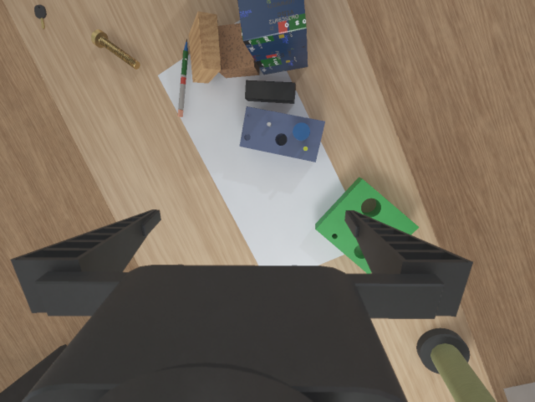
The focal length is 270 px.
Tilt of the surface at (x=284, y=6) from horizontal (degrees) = 0
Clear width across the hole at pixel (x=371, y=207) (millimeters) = 34
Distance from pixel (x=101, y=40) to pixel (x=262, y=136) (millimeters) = 369
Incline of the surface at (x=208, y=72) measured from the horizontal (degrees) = 89
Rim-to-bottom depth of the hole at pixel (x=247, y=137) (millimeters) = 6
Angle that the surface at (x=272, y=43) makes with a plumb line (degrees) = 0
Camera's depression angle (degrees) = 76
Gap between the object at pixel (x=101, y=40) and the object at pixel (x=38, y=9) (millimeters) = 128
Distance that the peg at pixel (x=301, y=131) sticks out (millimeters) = 29
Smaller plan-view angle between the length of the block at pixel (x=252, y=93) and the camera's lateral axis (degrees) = 5
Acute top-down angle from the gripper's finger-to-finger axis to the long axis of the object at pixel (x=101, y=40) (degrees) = 35
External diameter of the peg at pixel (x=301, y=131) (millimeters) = 27
